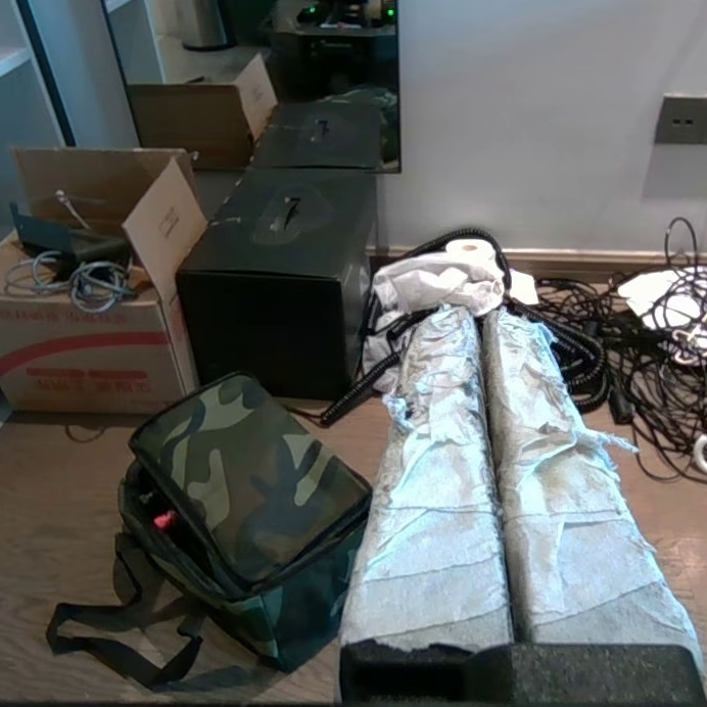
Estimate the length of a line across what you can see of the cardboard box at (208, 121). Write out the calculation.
Physical size ~ 16.1 cm
Opposite edges: (198, 81), (220, 169)
Apparent size = sqrt((220 - 198)**2 + (169 - 81)**2) = 91 px
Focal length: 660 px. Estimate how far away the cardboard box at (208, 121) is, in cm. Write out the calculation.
Depth = focal length * physical size / apparent size = 660 * 16.1 / 91 = 116.8 cm
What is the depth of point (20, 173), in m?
1.035
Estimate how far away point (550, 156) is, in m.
1.196
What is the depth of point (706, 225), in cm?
127.3
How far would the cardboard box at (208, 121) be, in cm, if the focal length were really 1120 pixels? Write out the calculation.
Depth = focal length * physical size / apparent size = 1120 * 16.1 / 91 = 198.2 cm
